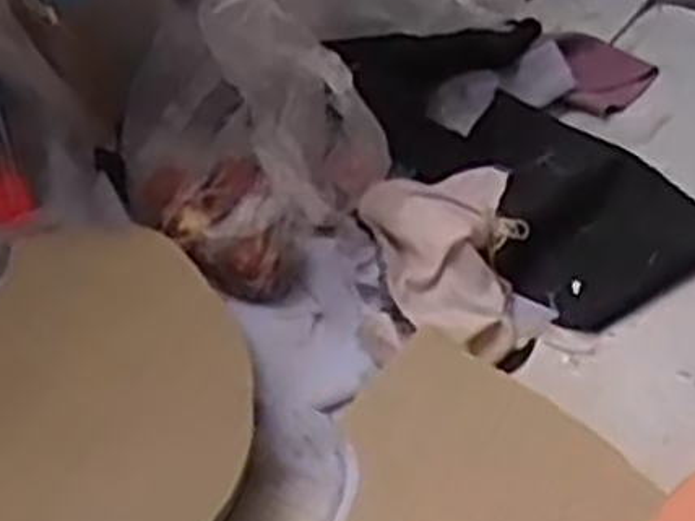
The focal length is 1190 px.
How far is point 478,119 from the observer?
691 mm

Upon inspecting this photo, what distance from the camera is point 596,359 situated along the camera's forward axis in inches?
21.87

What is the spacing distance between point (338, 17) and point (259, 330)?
0.635ft

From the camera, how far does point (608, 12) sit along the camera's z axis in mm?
746

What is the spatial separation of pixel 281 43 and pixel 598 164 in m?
0.185

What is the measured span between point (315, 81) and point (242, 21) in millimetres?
53

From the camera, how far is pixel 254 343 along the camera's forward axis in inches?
23.10

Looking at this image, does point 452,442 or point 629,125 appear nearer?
point 452,442

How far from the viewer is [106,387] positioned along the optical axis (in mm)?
554

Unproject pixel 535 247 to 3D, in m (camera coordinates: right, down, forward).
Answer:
(0.095, -0.007, 0.596)

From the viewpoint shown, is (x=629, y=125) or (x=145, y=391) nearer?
(x=145, y=391)

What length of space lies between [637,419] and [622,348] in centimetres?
4.1

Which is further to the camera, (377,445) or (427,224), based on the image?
(427,224)

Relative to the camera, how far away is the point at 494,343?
57.0cm

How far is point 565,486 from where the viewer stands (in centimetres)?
42.1

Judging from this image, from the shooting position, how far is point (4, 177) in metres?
0.683

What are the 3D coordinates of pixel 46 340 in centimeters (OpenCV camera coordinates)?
(-13.4, 3.6, 55.5)

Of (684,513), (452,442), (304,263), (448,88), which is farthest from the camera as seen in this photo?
(448,88)

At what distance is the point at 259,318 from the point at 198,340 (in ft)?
0.176

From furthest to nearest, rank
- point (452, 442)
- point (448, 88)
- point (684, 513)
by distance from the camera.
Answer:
point (448, 88), point (452, 442), point (684, 513)

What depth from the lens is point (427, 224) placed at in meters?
0.603

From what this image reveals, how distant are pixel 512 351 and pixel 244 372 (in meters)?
0.127

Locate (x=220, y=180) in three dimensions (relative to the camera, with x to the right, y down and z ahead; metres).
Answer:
(-0.066, -0.041, 0.629)
